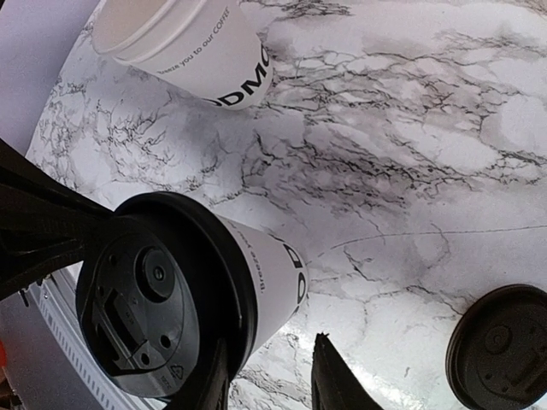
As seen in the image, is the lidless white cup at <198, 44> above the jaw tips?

Yes

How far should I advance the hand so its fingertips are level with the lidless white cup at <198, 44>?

11 cm

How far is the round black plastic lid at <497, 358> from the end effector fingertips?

14 cm

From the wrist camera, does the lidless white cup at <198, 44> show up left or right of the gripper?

Left

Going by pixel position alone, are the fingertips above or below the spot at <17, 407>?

Above

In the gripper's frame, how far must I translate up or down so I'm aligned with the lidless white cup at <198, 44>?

Up 10 cm

